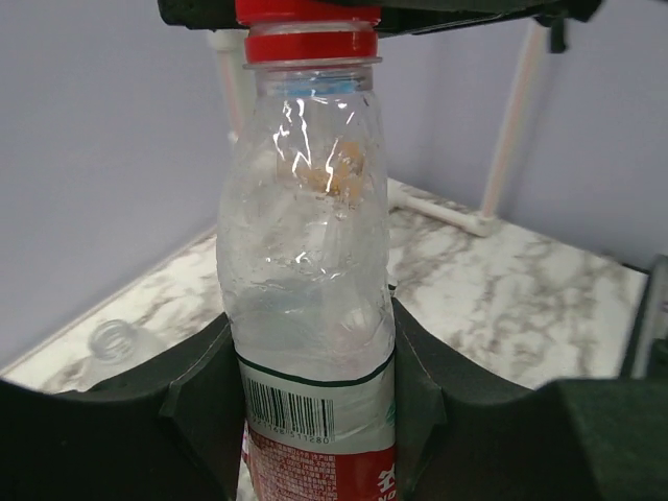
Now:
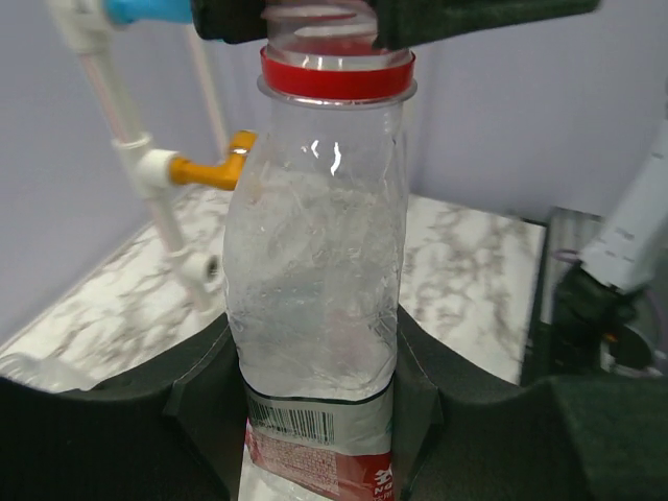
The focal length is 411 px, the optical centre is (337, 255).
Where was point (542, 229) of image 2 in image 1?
[643, 276]
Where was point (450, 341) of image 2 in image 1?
[525, 381]
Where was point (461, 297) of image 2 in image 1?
[542, 336]
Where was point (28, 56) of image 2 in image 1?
[161, 48]
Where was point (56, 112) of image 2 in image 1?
[175, 99]
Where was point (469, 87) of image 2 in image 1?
[582, 115]
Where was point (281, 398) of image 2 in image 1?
moved
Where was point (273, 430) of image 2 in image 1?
moved
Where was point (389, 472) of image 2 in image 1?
moved
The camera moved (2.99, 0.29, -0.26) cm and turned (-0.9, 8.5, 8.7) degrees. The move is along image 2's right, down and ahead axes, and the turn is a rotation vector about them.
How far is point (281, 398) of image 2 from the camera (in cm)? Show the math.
Match in image 1: it moved, so can't triangulate
Depth ~ 10.1 cm
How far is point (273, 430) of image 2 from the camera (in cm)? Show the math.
Match in image 1: it moved, so can't triangulate
Depth ~ 10.6 cm
